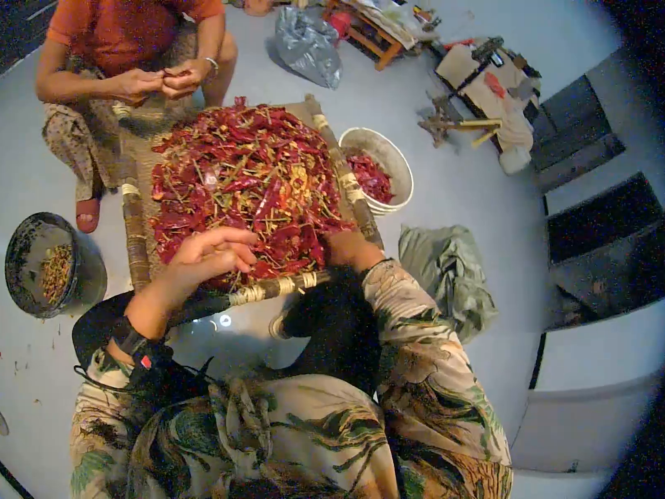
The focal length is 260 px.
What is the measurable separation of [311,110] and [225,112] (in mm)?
294

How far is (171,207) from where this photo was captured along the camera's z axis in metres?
0.442

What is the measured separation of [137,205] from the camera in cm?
38.7

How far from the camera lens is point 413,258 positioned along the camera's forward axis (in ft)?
3.568

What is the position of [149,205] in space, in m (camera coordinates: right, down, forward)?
(-0.377, -0.094, 0.429)

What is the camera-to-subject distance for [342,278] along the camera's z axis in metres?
0.523

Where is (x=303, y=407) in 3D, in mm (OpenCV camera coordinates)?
(-24, 164, 228)

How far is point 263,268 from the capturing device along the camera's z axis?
0.525m

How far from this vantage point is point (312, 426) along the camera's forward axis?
206mm

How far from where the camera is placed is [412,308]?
37.3 centimetres

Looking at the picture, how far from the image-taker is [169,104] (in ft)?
1.643

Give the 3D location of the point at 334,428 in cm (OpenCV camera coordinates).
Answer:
(0.9, 17.1, 20.3)

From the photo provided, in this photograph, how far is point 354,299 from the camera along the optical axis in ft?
1.625
